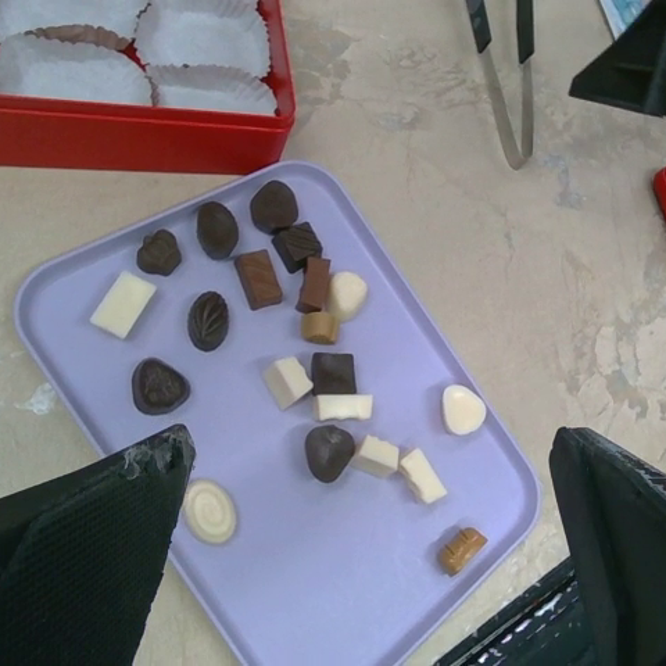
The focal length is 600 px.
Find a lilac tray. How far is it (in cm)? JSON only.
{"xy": [322, 590], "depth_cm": 35.4}
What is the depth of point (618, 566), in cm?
11.4
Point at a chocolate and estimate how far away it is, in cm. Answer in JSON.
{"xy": [208, 319], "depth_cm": 35.6}
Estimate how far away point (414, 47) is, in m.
0.504
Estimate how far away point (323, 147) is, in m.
0.441
